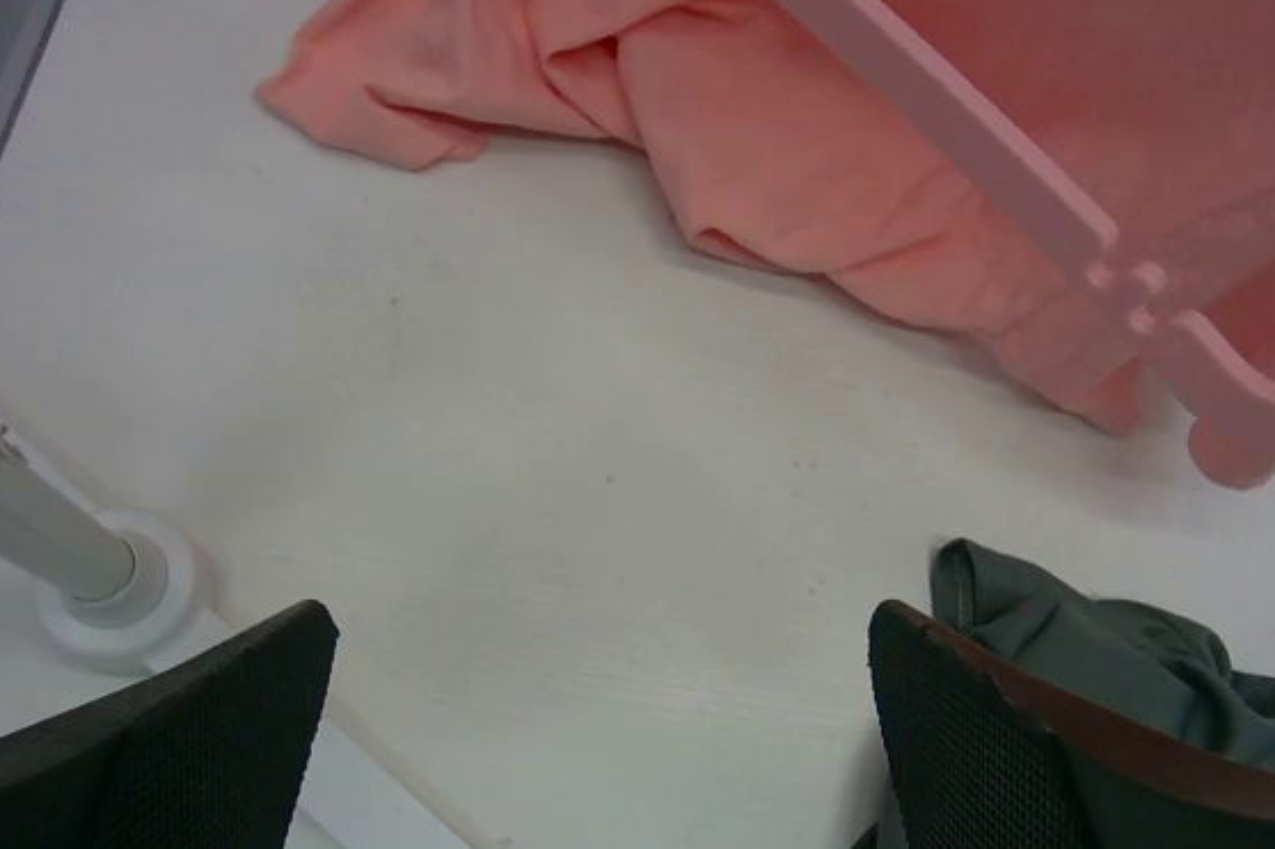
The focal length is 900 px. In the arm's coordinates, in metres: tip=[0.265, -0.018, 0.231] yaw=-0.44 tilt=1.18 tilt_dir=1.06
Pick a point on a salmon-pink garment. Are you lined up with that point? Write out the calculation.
Salmon-pink garment: pixel (1186, 83)
Going straight down, the gripper lands at: (524, 755)
Offset right in the image ≈ 0.219 m
Offset up in the image ≈ 0.223 m
Image right, in the arm's axes = (cos(yaw), sin(yaw)) = (cos(-0.44), sin(-0.44)) = (0.905, -0.426)
Image up, in the arm's axes = (-sin(yaw), cos(yaw)) = (0.426, 0.905)
Move = offset right * image right + offset up * image up = 0.219 * (0.905, -0.426) + 0.223 * (0.426, 0.905) = (0.293, 0.109) m
Goal = tip + move = (0.265, -0.018) + (0.293, 0.109) = (0.558, 0.091) m
Distance to move = sqrt(0.293^2 + 0.109^2) = 0.313 m
Lined up (within 0.02 m)? 0.313 >= 0.02, so no
